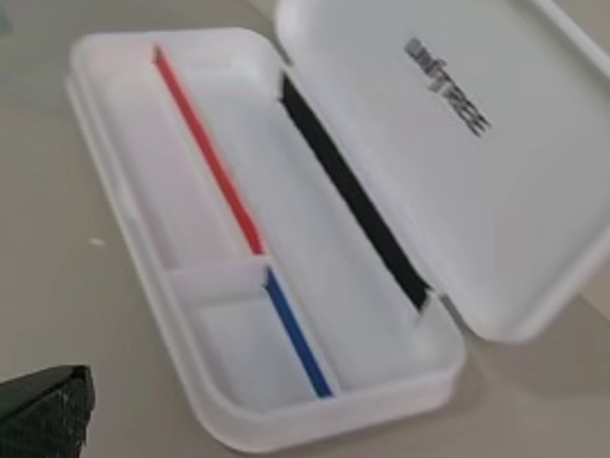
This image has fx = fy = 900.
The surface at [207, 304] is how far from the case at pixel [295, 255]?
Answer:
Approximately 40 millimetres
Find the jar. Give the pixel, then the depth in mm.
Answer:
I can't spot any jar.
